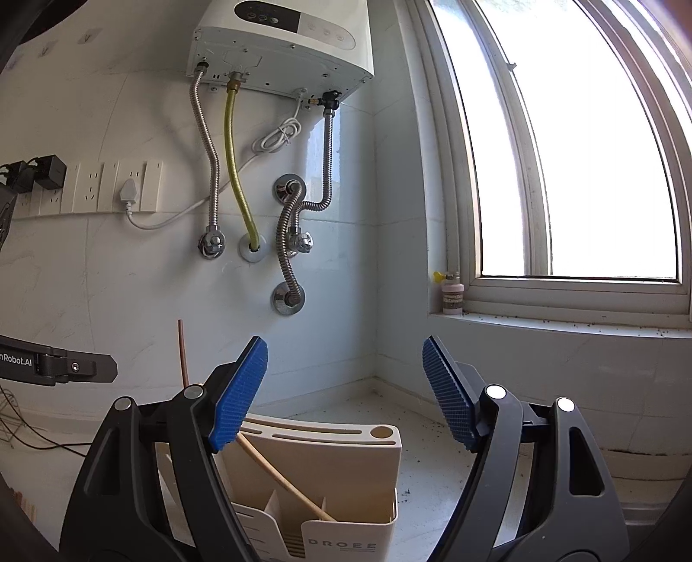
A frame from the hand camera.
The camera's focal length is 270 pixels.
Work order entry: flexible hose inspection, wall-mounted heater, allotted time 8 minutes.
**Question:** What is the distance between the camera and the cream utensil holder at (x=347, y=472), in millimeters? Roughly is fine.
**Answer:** About 167 mm.

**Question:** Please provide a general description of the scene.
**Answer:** The photo shows a tiled corner beside a bright window, with a white wall-mounted appliance connected to several hoses above a pale surface. A cream holder containing a thin stick stands in front, between two dark gripper fingers with blue pads. Electrical sockets line the wall on the left, and a small bottle rests on the window ledge.

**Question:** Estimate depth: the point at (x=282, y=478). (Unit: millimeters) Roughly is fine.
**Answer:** About 143 mm.

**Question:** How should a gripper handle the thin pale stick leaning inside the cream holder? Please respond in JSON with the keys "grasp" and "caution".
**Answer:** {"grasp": "Close the fingers gently around the exposed upper part of the stick and draw it out along its length.", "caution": "Avoid bending the stick or knocking the holder over."}

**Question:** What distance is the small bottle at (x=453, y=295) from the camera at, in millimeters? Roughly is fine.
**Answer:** About 464 mm.

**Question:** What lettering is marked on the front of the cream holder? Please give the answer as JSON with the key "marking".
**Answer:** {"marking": "DROEE"}

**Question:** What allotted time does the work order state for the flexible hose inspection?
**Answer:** The work order states an allotted time of 8 minutes.

